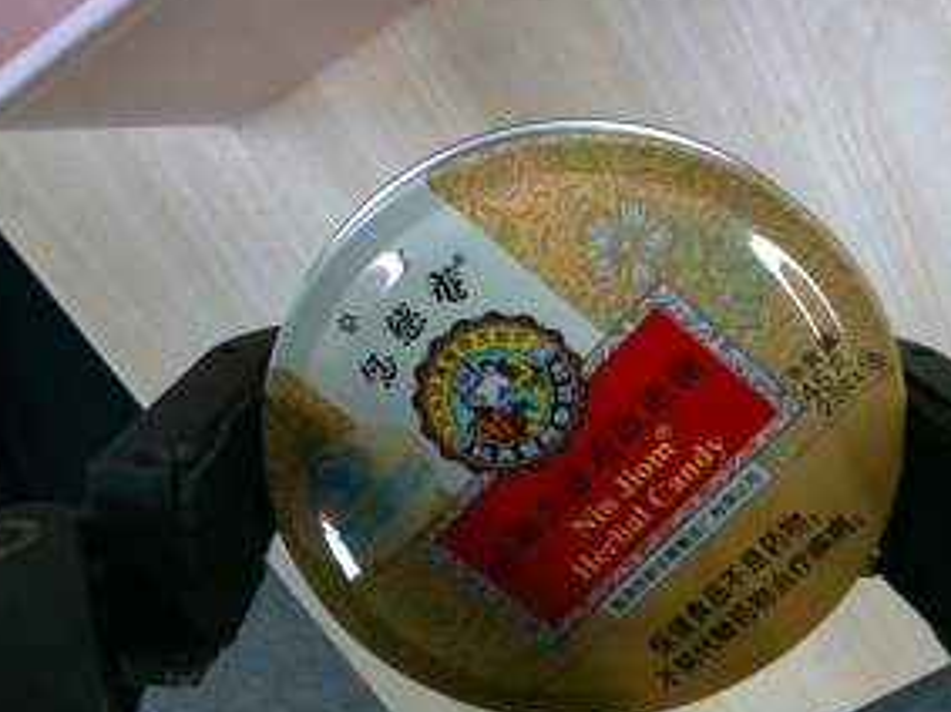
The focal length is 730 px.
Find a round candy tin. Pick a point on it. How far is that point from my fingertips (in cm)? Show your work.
Where the fingertips would meet: pixel (553, 377), depth ≈ 11.2 cm
Round candy tin: pixel (583, 387), depth ≈ 6.8 cm
Ahead = object depth - fingertip depth = 6.8 - 11.2 = -4.4 cm
Right of the fingertips ≈ -0.1 cm
Down from the fingertips ≈ -0.2 cm
Distance = √(ahead² + right² + down²) = √((-4.4)² + (-0.1)² + (-0.2)²) = 4.4 cm
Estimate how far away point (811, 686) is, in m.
0.266
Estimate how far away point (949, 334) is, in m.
0.232
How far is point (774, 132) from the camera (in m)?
0.216
